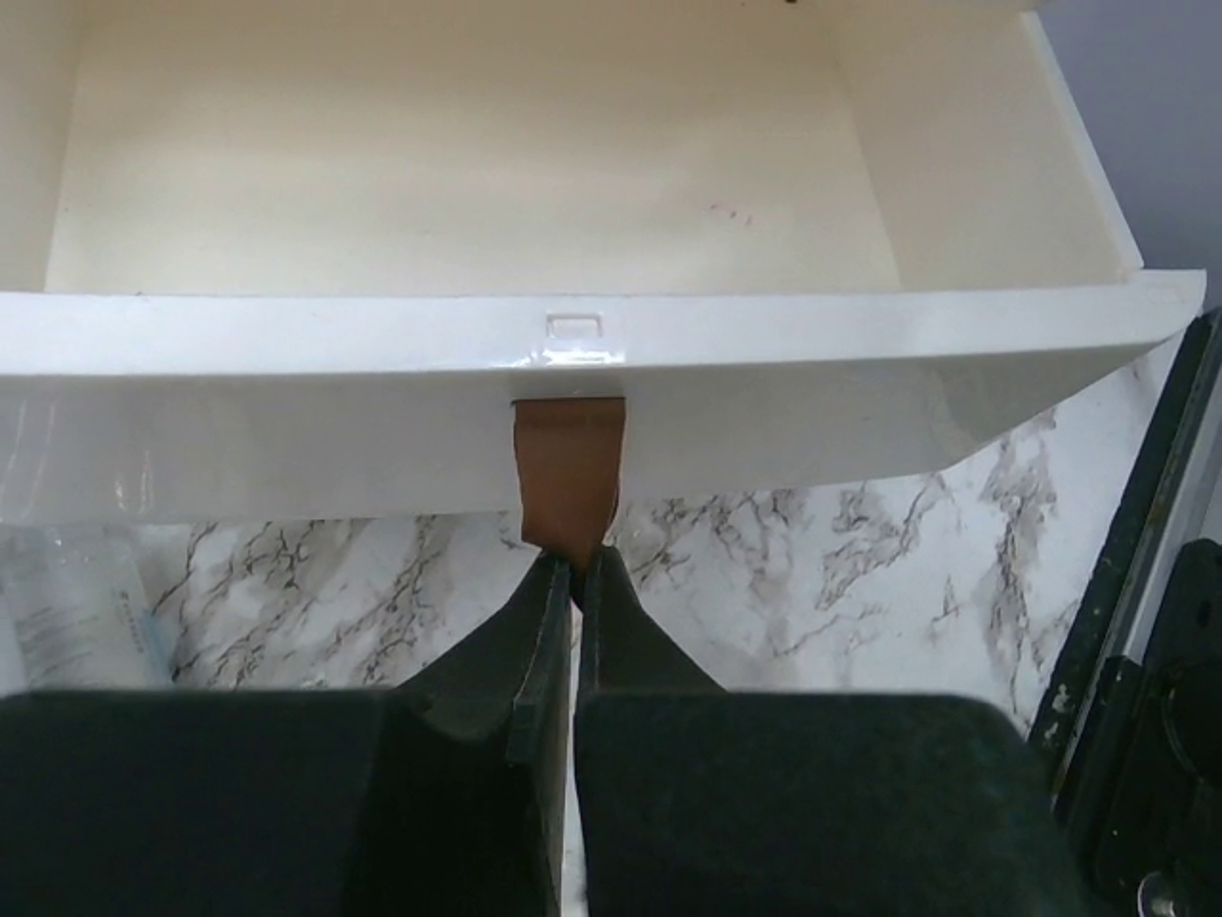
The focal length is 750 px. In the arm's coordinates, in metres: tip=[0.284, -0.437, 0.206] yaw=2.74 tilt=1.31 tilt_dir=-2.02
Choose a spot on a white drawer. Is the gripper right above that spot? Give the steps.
White drawer: pixel (575, 365)
Spot straight below the gripper: (583, 562)
Offset right in the picture ≈ -0.007 m
Offset up in the picture ≈ 0.020 m
Picture right, in the arm's axes = (cos(yaw), sin(yaw)) = (cos(2.74), sin(2.74)) = (-0.920, 0.391)
Picture up, in the arm's axes = (-sin(yaw), cos(yaw)) = (-0.391, -0.920)
Move = offset right × picture right + offset up × picture up = -0.007 × (-0.920, 0.391) + 0.020 × (-0.391, -0.920) = (-0.001, -0.021) m
Goal = tip + move = (0.284, -0.437) + (-0.001, -0.021) = (0.283, -0.458) m
Length of the move = √((-0.001)² + (-0.021)²) = 0.021 m
Lined up (within 0.02 m)? 0.021 ≥ 0.02, so no
